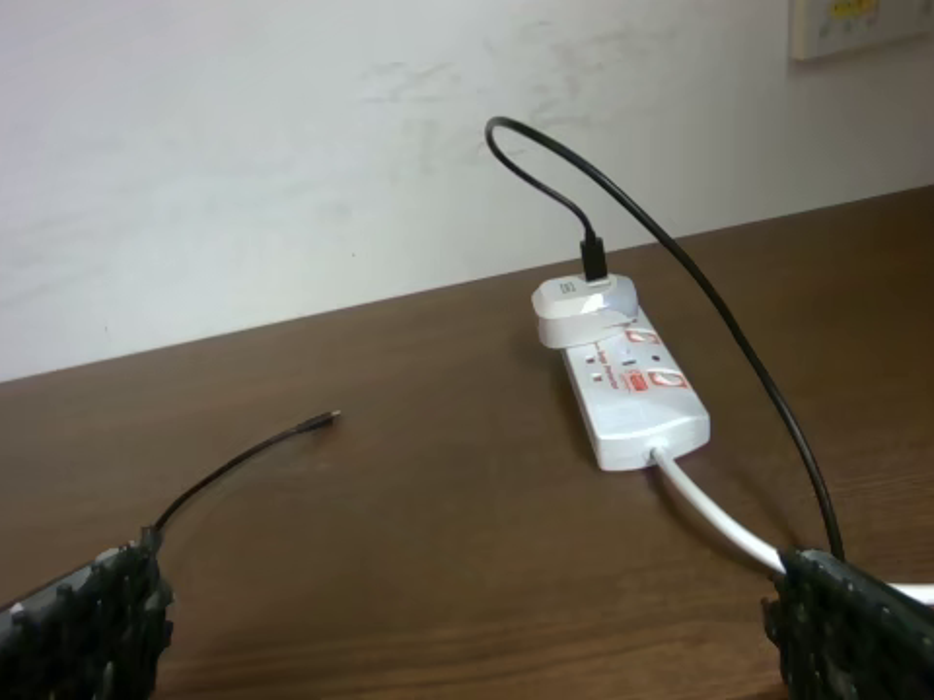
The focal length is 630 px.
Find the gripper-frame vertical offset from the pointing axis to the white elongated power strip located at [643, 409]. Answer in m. 0.107 down
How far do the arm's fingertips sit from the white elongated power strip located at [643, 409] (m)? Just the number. 0.277
